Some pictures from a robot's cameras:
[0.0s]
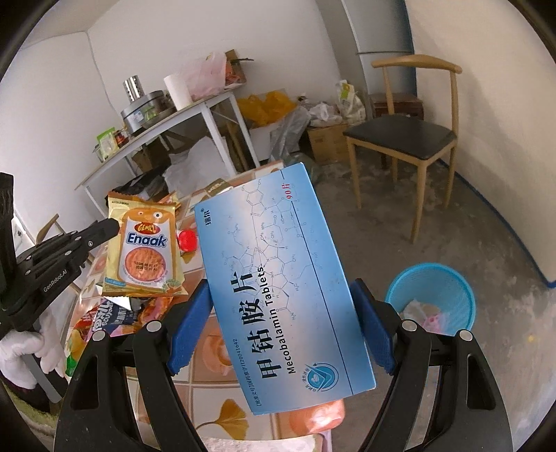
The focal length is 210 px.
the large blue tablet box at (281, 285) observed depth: 0.099 meters
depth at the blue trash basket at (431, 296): 0.507 meters
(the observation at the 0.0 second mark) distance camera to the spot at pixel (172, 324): 0.073 meters
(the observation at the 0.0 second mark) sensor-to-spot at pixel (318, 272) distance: 0.098 meters
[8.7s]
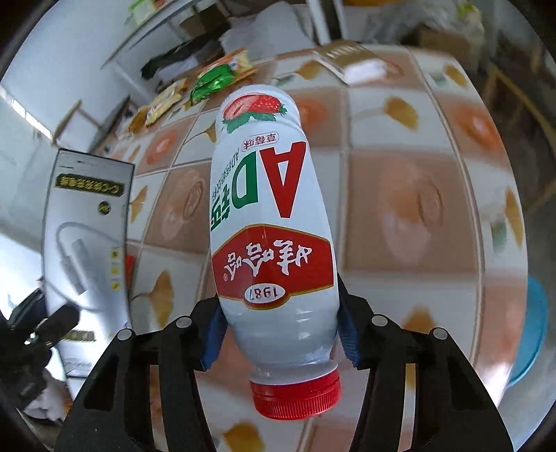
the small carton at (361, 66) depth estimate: 0.176 meters
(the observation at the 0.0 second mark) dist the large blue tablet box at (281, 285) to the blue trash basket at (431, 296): 0.623 meters
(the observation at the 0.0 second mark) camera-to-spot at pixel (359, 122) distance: 1.463 meters
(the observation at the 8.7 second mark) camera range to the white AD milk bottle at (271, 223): 0.089 meters
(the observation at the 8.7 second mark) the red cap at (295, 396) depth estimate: 0.068 meters
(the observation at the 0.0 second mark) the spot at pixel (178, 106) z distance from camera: 0.739 meters
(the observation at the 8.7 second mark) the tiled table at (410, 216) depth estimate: 0.133 meters
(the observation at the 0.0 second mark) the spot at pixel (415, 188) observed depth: 1.024 meters
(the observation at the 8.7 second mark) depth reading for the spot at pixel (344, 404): 0.101 meters
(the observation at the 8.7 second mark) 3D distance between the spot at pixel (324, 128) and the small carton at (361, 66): 0.099 meters
